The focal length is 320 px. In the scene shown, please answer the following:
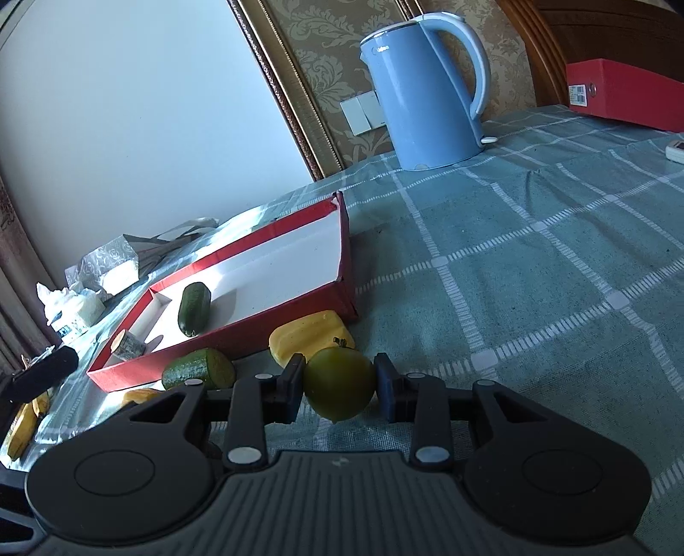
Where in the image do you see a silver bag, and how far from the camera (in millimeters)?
(111, 261), 624 millimeters

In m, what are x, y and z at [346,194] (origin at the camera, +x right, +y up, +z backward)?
(0.010, 0.142, -0.489)

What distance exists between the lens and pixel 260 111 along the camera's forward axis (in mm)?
698

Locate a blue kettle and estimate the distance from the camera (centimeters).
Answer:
(428, 86), 37.8 centimeters

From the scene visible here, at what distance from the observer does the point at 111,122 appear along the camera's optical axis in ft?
2.35

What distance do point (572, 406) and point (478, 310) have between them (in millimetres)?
86

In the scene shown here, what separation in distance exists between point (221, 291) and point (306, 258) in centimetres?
11.3

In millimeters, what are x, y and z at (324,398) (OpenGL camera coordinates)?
(-6, -44, -119)

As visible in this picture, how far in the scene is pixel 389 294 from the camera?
0.754 ft

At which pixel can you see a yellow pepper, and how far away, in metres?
[312, 338], 0.190 metres

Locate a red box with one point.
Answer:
(620,94)

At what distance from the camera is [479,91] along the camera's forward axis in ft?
1.17

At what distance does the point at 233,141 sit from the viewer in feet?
2.45

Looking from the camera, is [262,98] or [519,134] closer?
[519,134]

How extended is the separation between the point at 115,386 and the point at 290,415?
0.964 ft

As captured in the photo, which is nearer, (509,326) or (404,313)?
(509,326)

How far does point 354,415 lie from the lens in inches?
4.82

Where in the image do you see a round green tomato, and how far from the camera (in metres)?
(338, 377), 0.119 metres

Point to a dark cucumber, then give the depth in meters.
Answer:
(195, 308), 0.295 meters

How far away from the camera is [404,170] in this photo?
486mm

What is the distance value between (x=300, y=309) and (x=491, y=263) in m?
0.14

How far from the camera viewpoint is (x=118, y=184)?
2.692 ft

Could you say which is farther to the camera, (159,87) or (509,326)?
(159,87)
